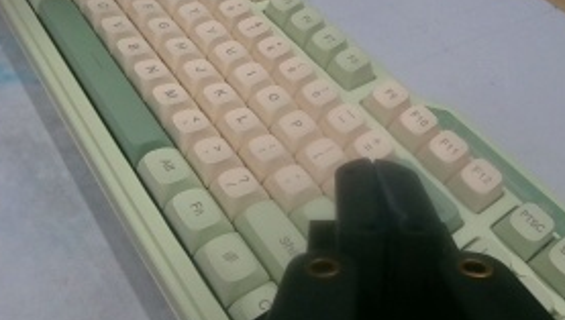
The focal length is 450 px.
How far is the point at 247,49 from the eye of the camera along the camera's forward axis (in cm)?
23.1

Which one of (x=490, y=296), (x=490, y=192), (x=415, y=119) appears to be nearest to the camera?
(x=490, y=296)

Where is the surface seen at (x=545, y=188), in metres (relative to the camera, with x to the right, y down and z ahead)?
(0.116, 0.012, 0.183)

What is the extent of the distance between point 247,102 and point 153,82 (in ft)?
0.137

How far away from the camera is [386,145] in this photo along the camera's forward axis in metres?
0.185

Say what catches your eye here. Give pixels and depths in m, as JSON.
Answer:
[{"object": "keyboard", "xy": [211, 94], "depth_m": 0.203}]

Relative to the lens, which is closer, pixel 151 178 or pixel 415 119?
pixel 151 178

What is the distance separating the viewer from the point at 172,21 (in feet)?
0.780

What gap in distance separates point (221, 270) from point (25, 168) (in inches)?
4.39

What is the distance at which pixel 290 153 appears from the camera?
7.48 inches

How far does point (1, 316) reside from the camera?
0.162m

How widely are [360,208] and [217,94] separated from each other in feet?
0.431

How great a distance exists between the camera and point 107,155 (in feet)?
0.613

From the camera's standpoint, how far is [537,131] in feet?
0.843

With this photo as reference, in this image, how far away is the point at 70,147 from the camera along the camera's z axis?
21.5 cm

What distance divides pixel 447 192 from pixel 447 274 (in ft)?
0.385

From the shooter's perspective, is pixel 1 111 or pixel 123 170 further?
pixel 1 111

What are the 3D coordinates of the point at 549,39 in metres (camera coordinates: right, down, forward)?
(0.211, -0.095, 0.331)
